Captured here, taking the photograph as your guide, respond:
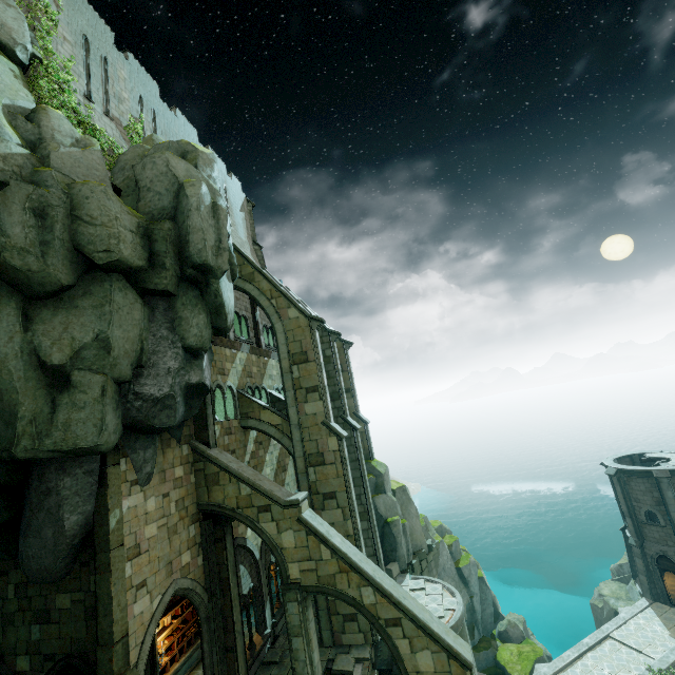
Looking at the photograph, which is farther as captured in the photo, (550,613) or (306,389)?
(550,613)

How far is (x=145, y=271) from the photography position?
11.5 meters

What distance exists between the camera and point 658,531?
25875 mm

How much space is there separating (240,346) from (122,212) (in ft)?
35.8

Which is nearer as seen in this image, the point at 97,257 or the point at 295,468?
the point at 97,257

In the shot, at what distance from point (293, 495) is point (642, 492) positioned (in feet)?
96.8

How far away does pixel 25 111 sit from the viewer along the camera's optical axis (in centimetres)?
1126

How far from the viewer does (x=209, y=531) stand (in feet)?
45.4

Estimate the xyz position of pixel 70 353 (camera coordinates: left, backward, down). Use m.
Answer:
(7.67, -9.68, 0.47)

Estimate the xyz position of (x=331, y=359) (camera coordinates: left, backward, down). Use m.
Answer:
(0.38, -22.39, 1.43)

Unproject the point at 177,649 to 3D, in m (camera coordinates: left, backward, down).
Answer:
(7.33, -15.48, 14.29)

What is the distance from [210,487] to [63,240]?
33.8ft

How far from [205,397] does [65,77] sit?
1431cm

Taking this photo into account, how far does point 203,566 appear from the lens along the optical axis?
13.5 m

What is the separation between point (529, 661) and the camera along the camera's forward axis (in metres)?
23.0

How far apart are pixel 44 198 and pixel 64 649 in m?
13.2

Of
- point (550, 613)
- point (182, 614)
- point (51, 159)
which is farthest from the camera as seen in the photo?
point (550, 613)

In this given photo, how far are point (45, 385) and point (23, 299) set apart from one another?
256 cm

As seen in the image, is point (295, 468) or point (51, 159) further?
point (295, 468)

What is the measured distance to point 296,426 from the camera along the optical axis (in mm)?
17781

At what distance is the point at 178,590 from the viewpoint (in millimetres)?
12070

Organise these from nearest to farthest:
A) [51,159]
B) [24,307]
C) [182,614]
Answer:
1. [24,307]
2. [51,159]
3. [182,614]

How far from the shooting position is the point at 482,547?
59812 mm
